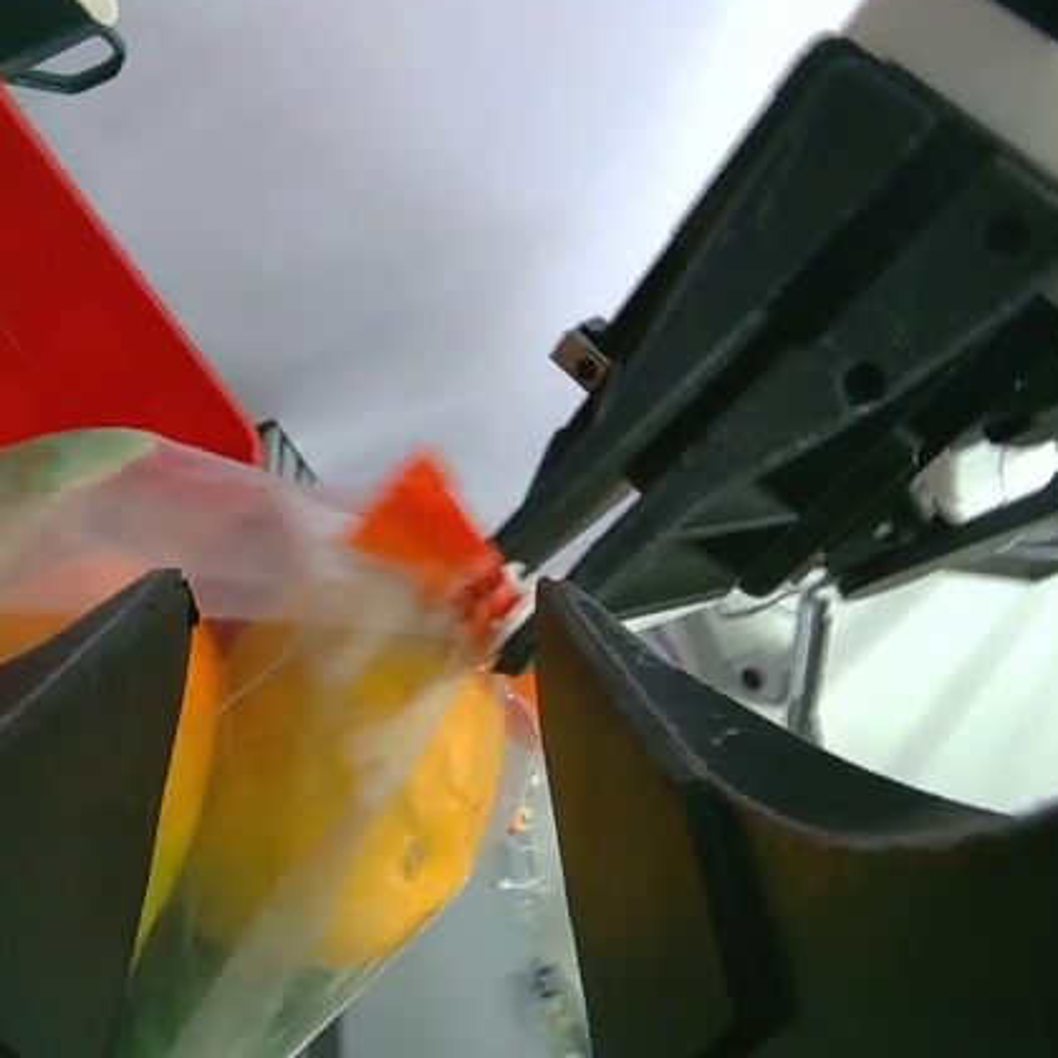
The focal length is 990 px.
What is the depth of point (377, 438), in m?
0.879
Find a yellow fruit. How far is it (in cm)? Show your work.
Pixel: (311, 738)
Opposite edges: (318, 962), (375, 657)
Apparent size = sqrt((375 - 318)^2 + (962 - 657)^2) = 310 px
Actual size: about 5.3 cm
Distance = focal length * actual size / apparent size = 990 * 5.3 / 310 = 16.9 cm
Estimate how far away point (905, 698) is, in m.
1.243
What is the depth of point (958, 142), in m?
0.171
